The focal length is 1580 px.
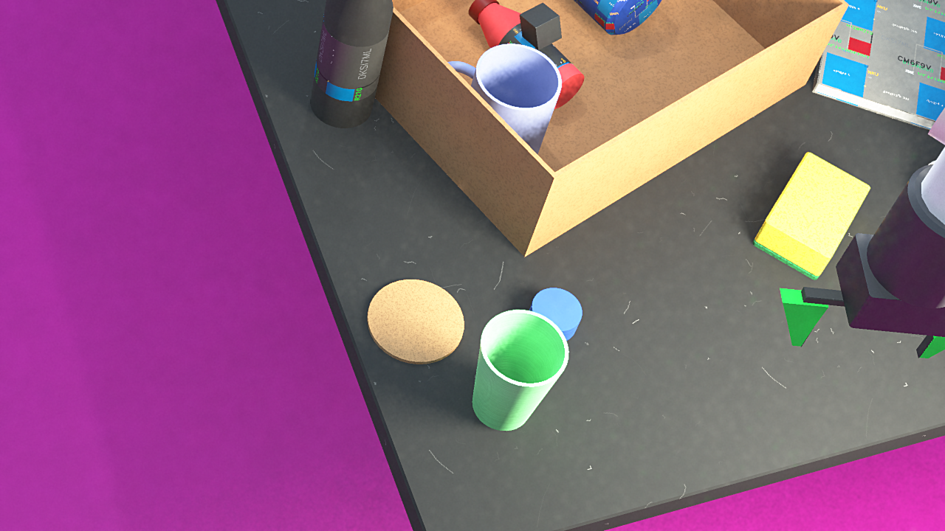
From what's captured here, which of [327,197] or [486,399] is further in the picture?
[327,197]

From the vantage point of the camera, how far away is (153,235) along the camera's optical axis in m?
2.158

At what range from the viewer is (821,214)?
1496 mm

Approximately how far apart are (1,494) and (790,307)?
122.2cm

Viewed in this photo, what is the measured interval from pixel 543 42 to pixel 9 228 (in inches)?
36.52

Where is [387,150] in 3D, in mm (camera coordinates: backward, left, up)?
(-1493, 80, 108)

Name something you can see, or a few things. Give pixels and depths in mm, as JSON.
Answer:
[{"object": "cup", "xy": [518, 359], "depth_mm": 1345}, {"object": "cube", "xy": [540, 26], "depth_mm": 1508}]

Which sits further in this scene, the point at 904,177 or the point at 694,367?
the point at 904,177

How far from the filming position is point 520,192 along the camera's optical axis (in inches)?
55.40

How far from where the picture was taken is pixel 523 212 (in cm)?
141.8

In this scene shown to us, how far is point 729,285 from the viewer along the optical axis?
4.852ft

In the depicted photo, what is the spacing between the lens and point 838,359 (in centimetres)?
145.4

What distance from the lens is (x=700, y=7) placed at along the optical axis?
167.9cm

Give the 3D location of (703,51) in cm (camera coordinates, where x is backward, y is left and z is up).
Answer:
(-164.3, -24.0, 22.3)

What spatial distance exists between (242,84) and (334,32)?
965mm

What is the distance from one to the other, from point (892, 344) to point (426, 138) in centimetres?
47.6

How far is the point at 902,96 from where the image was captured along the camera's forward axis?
1643mm

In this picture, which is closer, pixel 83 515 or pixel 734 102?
pixel 734 102
